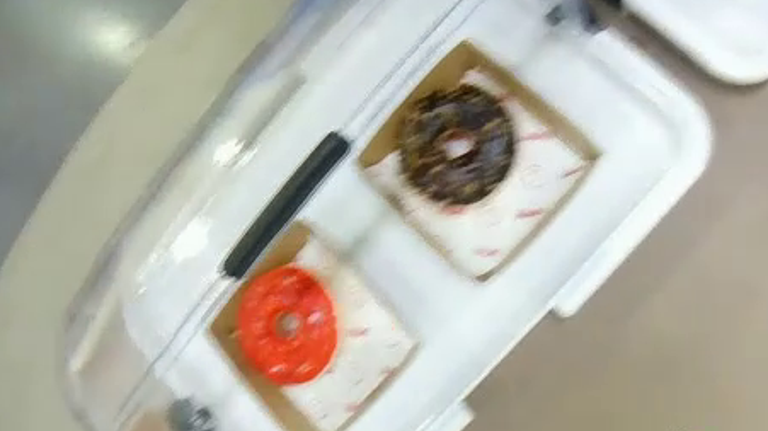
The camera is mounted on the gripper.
If this photo were mirrored top-to-bottom, would the chocolate donut at 455,132 appear on the left or right of the red-glazed donut at 285,309?
Right
After releasing the red-glazed donut at 285,309, which way in the camera image should the wrist move to get to the chocolate donut at 455,132, left or right?
Right
